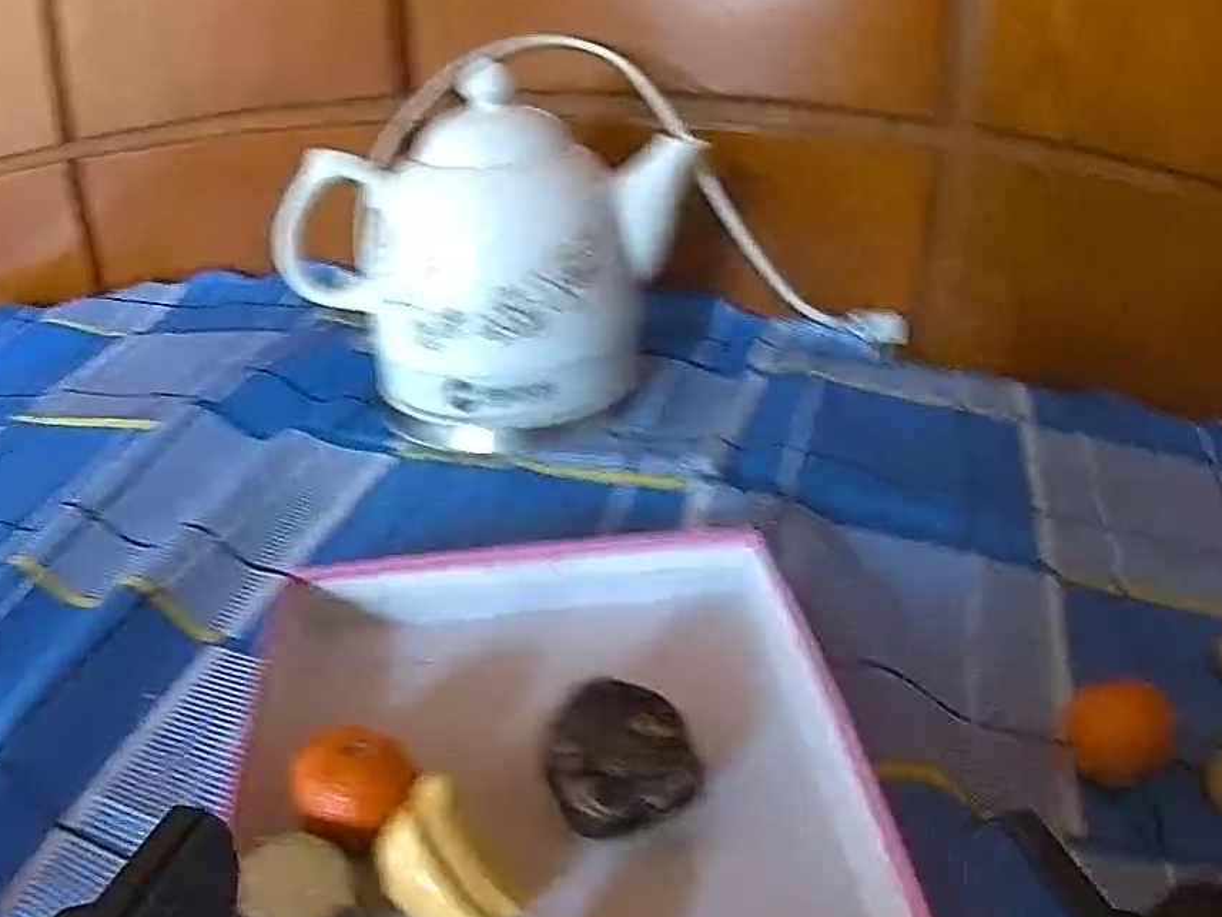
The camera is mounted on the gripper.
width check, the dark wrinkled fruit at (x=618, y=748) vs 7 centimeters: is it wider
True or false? false
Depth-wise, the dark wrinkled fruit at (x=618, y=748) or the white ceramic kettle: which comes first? the dark wrinkled fruit
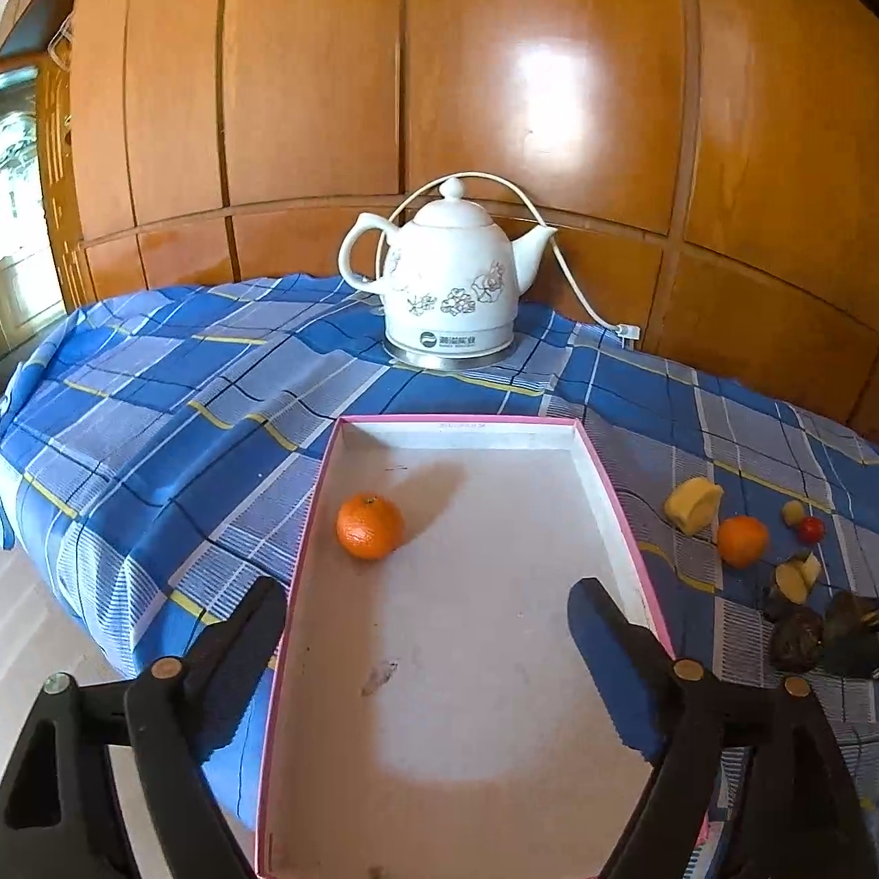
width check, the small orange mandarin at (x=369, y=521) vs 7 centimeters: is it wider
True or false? false
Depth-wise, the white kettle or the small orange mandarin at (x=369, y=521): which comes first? the small orange mandarin
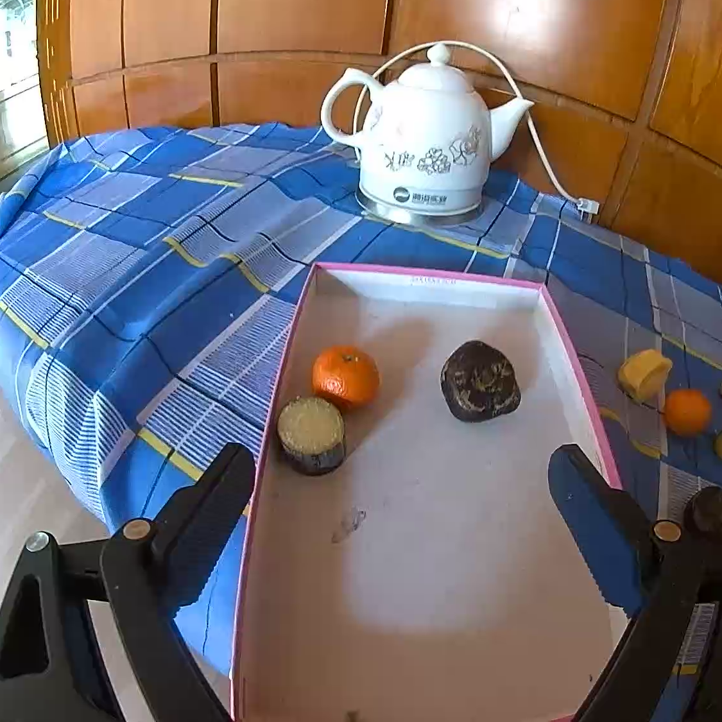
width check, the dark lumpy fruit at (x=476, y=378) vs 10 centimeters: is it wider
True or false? false
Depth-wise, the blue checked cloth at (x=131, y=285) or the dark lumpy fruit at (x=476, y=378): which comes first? the dark lumpy fruit
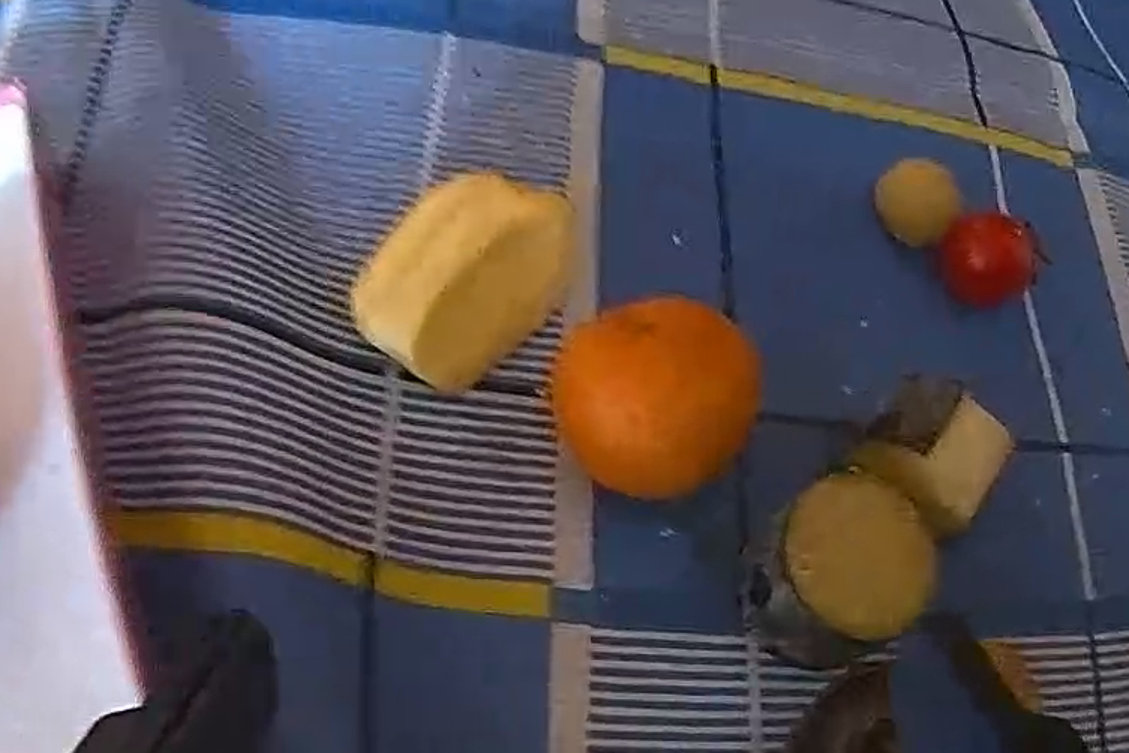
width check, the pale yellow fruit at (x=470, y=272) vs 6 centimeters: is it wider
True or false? false
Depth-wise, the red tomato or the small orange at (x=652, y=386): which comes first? the small orange
